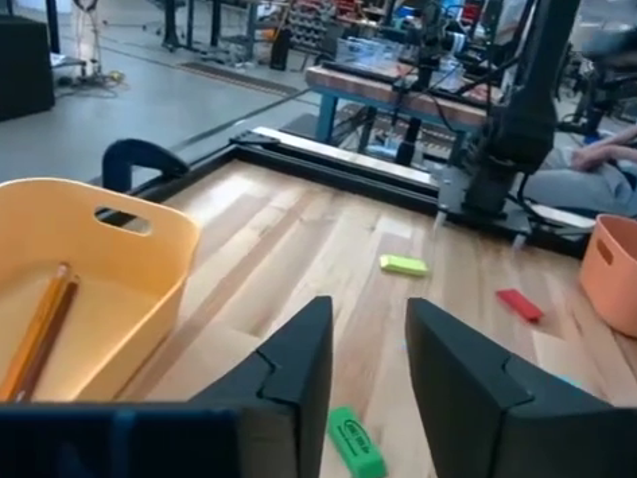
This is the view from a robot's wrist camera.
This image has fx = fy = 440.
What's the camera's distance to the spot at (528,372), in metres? The spot at (528,372) is at a depth of 0.07 m.
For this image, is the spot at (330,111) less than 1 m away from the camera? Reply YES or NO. NO.
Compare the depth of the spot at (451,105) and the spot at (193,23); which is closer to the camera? In the comparison between the spot at (451,105) and the spot at (193,23), the closer to the camera is the spot at (451,105).
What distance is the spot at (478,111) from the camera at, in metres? The depth of the spot at (478,111) is 1.44 m.
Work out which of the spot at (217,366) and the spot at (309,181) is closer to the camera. From the camera's viewpoint, the closer of the spot at (217,366) and the spot at (309,181) is the spot at (217,366).
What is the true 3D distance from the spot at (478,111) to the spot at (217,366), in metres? Between the spot at (478,111) and the spot at (217,366), the distance is 1.39 m.
